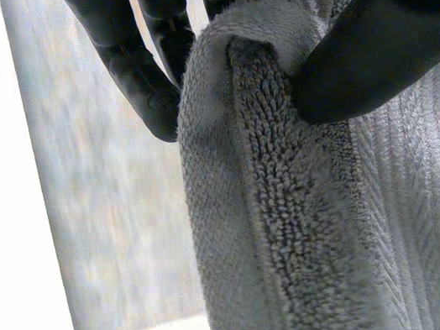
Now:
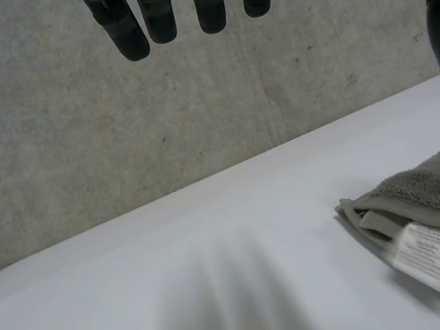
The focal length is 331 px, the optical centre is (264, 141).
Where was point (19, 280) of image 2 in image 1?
out of view
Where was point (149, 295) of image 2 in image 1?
out of view
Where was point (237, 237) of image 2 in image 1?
out of view
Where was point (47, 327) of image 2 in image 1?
out of view
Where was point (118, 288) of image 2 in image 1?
out of view
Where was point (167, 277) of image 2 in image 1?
out of view
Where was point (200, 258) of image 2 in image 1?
out of view
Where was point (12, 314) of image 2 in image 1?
out of view
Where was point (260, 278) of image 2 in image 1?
out of view
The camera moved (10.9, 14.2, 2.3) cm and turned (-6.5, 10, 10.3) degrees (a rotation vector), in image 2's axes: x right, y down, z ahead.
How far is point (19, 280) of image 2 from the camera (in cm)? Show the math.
Same point in image 1: out of view, so can't triangulate
Estimated depth ≈ 47.6 cm
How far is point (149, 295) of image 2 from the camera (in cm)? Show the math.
Same point in image 1: out of view, so can't triangulate
Estimated depth ≈ 32.7 cm
